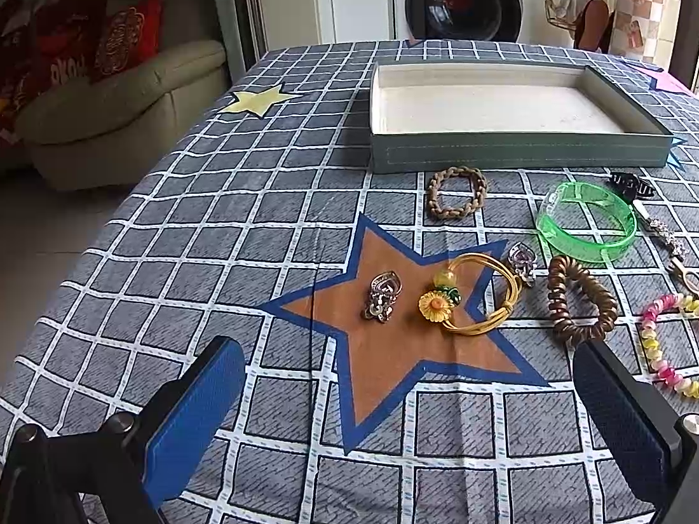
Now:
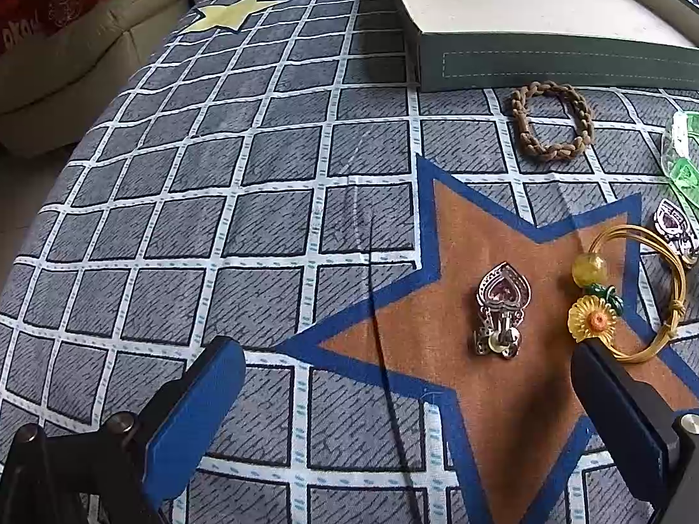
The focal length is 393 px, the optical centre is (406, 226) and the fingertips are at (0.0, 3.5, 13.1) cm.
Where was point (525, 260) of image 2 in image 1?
[407, 273]
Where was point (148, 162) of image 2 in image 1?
[191, 203]
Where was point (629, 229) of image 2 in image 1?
[478, 256]
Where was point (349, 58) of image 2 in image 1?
[334, 147]
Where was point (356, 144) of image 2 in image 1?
[325, 204]
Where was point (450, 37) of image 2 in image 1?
[393, 137]
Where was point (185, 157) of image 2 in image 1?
[218, 202]
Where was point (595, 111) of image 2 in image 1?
[495, 186]
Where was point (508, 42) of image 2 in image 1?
[437, 139]
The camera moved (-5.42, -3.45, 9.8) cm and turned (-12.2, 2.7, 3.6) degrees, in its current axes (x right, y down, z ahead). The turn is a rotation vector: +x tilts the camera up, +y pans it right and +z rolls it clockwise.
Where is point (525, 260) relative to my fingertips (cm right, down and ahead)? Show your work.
In image 1: (407, 273)
Lens distortion: small
Corrected for the turn = (407, 273) rotated by (12.2, -2.7, -3.6) degrees = (389, 189)
Shift in x = 389 − 525 = -136 px
Pixels from centre = 389 − 406 = -17 px
Depth = (focal length × move right − pixels from centre × move ahead) ÷ shift = (393 × (-5.42) − (-17) × 9.8) ÷ (-136) = (-2130.06 − (-166.6)) ÷ (-136) = -1963.46 ÷ (-136) = 14.4 cm
Right of the camera = (x − centre x) × depth ÷ focal length = (525 − 406) × 14.4 ÷ 393 = 4.4 cm
Down from the camera = (y − centre y) × depth ÷ focal length = (260 − 226) × 14.4 ÷ 393 = 1.2 cm
Offset = (right, down, depth) − fingertips = (4.4, 1.2, 14.4) − (0.0, 3.5, 13.1) = (4.4, -2.3, 1.3) cm
Would closing now pinch that exact spot? no
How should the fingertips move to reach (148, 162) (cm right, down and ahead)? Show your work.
In image 1: (191, 203)
Lens distortion: too large to triangulate
Depth ≈ 18.7 cm
Right of the camera ≈ -14.7 cm
Down from the camera ≈ -3.7 cm
Offset = (right, down, depth) − fingertips = (-14.7, -3.7, 18.7) − (0.0, 3.5, 13.1) = (-14.7, -7.2, 5.6) cm
Would closing now pinch that exact spot? no
